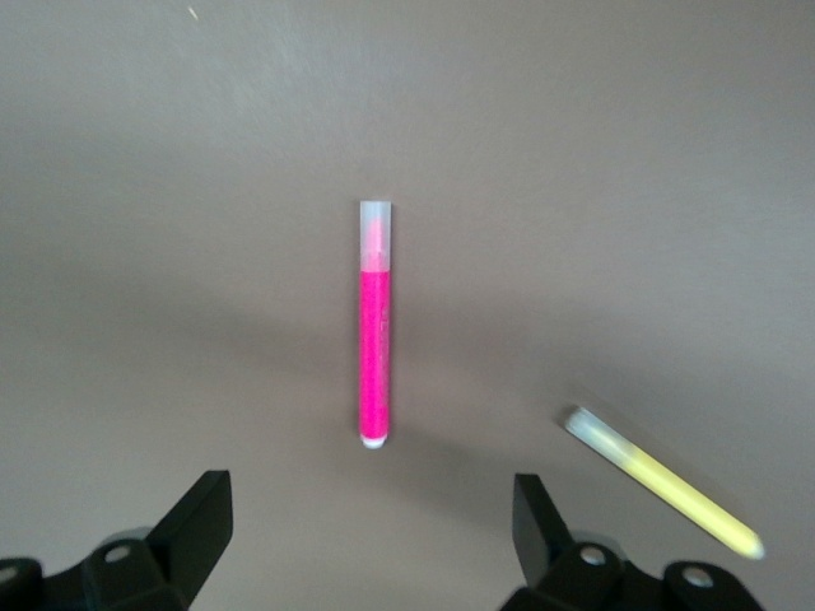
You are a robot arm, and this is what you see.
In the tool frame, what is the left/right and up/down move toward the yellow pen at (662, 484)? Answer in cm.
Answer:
right: 15.1 centimetres, down: 5.0 centimetres
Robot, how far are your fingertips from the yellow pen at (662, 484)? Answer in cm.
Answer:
approx. 18.7 centimetres
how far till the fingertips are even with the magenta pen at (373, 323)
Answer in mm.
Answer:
approx. 99 millimetres
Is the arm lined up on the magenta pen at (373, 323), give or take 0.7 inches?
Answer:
no
